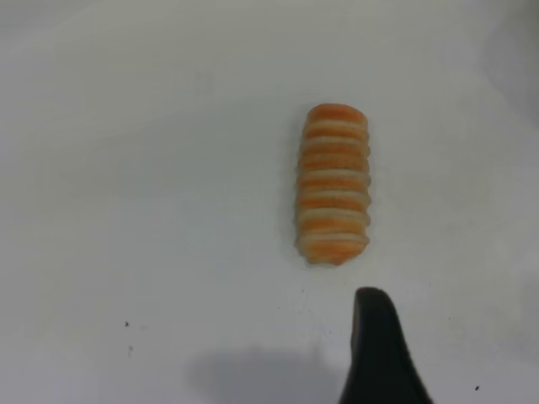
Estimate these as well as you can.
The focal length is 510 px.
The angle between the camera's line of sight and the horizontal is 72°.
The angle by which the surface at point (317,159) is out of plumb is 61°.
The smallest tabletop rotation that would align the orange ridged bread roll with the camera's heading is 6°.
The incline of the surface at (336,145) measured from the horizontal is 2°.
